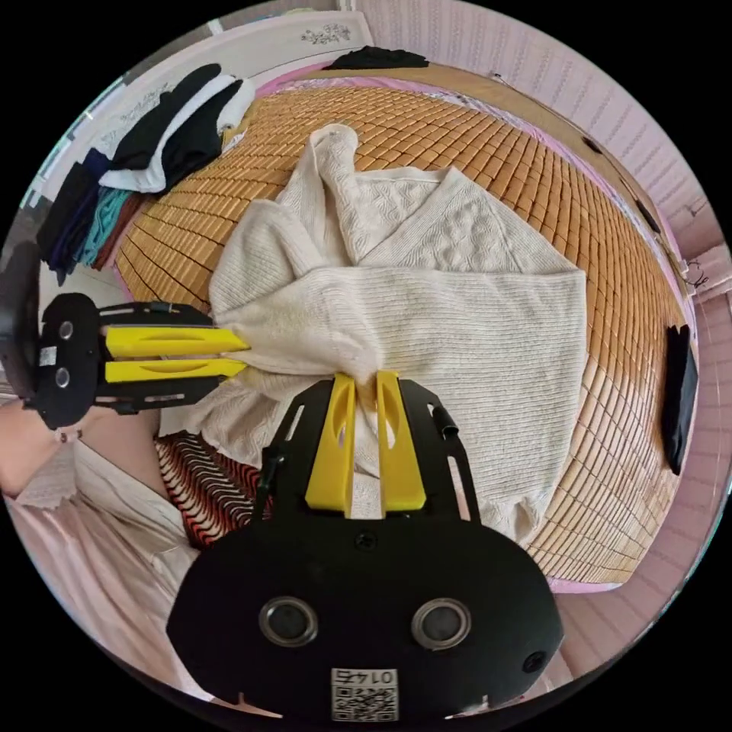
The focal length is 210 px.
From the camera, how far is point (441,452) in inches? 2.9 inches
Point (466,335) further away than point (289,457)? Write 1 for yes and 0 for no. 1
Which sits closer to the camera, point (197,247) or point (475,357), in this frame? point (475,357)
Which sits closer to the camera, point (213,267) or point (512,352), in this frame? point (512,352)
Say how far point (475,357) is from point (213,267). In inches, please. 14.4 inches
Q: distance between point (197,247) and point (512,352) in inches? 18.9 inches
